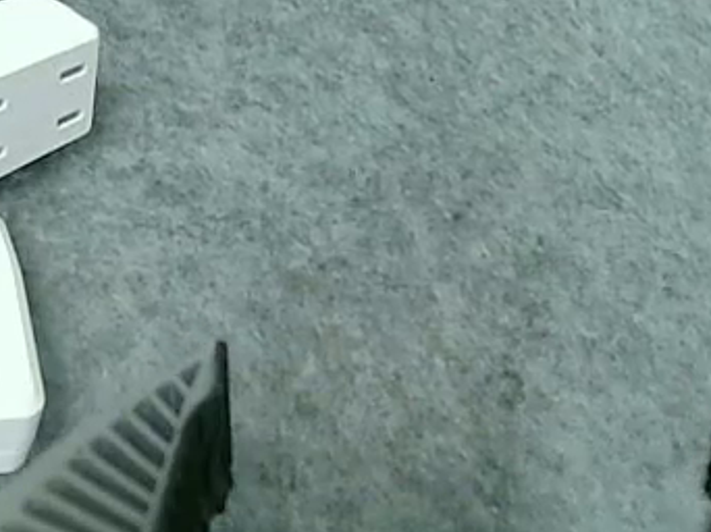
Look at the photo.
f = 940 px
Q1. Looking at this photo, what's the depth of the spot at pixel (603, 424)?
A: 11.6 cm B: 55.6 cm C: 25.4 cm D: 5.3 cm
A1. C

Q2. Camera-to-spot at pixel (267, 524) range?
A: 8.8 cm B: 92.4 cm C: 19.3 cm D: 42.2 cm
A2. C

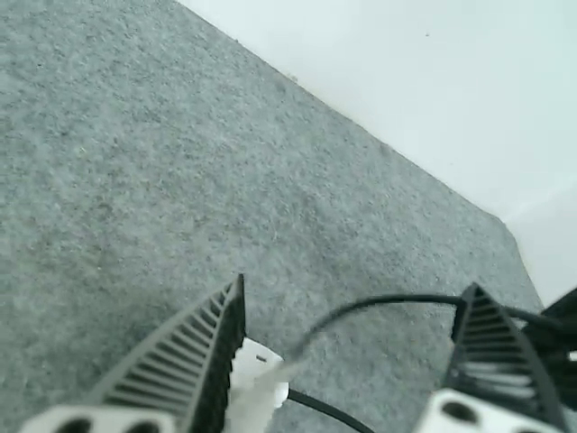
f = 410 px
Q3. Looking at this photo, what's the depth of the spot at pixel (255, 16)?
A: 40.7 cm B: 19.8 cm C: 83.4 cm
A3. A

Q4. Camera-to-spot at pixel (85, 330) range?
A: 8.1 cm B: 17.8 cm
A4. B

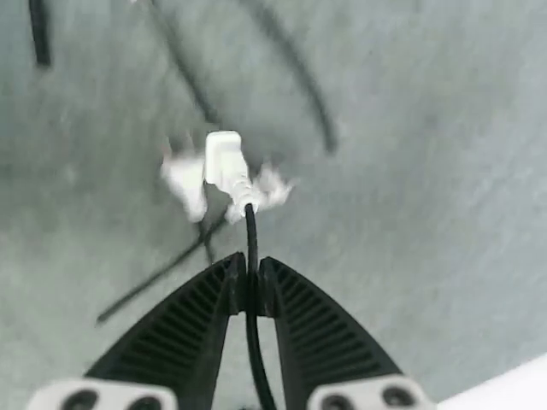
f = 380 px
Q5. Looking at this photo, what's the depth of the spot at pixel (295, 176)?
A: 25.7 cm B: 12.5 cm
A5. A

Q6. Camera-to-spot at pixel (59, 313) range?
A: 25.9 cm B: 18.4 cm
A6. A

